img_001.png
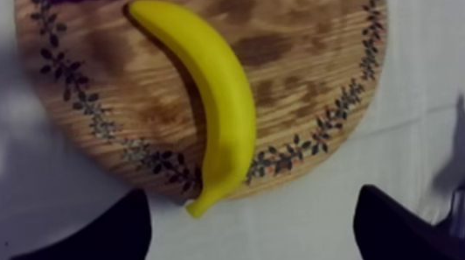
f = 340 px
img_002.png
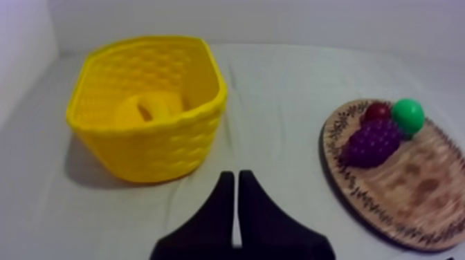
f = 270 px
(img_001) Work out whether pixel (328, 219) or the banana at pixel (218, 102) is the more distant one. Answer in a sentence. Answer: Pixel (328, 219) sits farther back.
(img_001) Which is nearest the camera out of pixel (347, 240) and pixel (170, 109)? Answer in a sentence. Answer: Pixel (170, 109) is closer.
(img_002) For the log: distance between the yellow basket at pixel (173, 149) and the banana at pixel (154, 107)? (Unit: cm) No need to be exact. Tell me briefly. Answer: Looks like 17 cm.
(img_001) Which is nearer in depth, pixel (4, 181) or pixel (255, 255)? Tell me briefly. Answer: Pixel (4, 181), it seems.
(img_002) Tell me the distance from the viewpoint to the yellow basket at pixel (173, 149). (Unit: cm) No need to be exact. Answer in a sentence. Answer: I'd say 30 cm.
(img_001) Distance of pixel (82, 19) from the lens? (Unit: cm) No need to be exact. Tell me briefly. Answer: Roughly 22 cm.
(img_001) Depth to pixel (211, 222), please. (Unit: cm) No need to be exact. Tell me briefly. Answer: Roughly 27 cm from the viewpoint.
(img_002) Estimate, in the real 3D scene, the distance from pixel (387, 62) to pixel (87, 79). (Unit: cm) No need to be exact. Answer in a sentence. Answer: I get 78 cm.
